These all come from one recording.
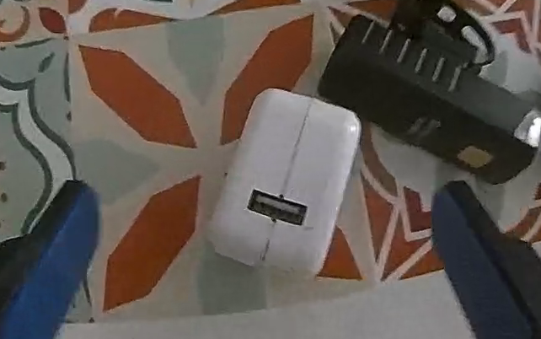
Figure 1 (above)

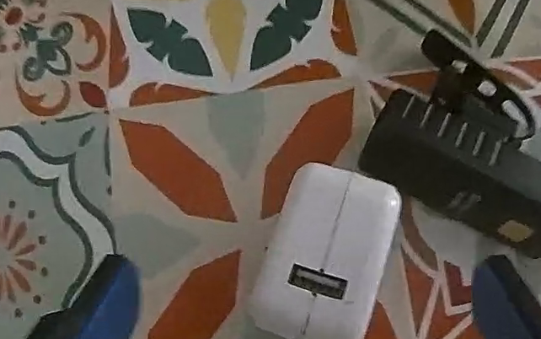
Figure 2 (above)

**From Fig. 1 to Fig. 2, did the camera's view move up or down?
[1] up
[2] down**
[1]

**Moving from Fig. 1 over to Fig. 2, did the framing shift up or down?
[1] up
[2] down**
[1]

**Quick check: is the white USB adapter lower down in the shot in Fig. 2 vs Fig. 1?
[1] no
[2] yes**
[2]

